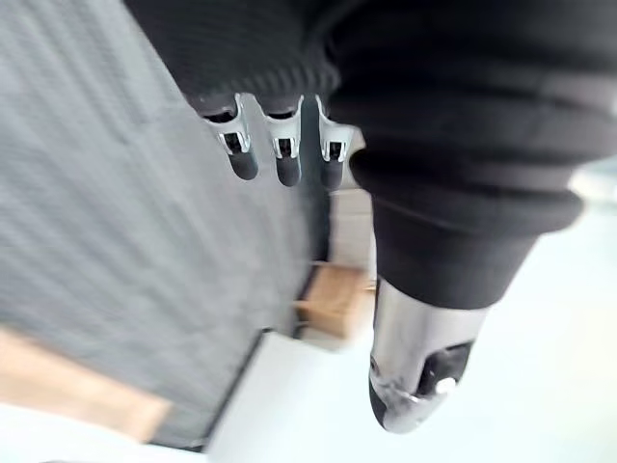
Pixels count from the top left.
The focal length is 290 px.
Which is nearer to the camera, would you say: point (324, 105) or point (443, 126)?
Point (443, 126)
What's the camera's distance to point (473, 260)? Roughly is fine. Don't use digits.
Six centimetres
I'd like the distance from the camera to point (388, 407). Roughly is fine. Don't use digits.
Eleven centimetres
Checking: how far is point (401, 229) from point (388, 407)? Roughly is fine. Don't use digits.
Eight centimetres
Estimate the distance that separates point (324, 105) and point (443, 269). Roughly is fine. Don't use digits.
Five centimetres
